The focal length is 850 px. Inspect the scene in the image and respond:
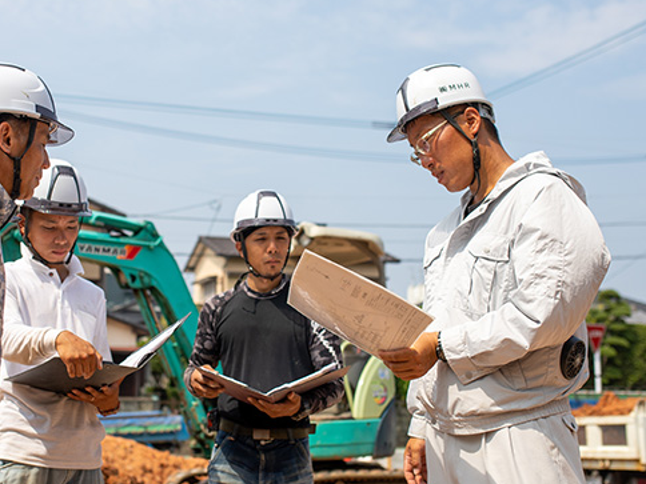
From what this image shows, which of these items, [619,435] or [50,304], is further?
[619,435]

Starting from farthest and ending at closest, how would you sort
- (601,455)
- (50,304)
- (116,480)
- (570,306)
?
(601,455) → (116,480) → (50,304) → (570,306)

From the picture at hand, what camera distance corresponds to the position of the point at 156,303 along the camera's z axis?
8739mm

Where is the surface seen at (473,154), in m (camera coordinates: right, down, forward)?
(0.53, -0.31, 3.09)

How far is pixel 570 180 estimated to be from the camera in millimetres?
2880

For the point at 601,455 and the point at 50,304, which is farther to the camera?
the point at 601,455

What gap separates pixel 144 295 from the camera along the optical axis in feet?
28.4

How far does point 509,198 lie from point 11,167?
1619mm

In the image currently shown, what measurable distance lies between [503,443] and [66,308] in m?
2.00

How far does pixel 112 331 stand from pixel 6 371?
95.8 feet

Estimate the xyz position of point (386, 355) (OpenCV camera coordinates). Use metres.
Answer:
(0.20, 0.37, 2.78)

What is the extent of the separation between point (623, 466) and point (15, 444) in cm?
796

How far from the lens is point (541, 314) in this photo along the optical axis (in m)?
2.59

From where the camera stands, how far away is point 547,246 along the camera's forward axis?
2.66m

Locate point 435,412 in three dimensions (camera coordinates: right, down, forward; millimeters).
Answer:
(377, 577, 2919)

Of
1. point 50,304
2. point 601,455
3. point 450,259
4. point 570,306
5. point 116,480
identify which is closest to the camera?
point 570,306

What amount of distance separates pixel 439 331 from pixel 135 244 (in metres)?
6.05

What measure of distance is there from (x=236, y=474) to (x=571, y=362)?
6.00 ft

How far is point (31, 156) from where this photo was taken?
8.85ft

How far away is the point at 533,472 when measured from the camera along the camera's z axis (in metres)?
2.62

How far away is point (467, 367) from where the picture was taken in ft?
8.94

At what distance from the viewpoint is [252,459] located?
3994mm
